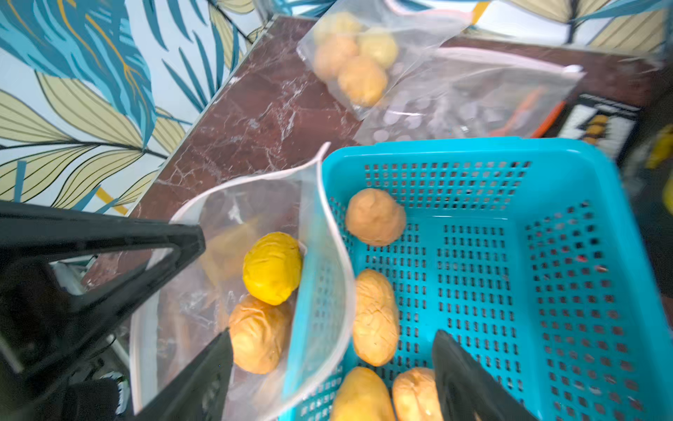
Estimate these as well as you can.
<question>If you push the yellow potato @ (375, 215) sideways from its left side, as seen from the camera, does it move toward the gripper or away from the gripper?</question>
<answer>Away from the gripper</answer>
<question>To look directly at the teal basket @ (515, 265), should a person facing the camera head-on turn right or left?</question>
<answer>Left</answer>
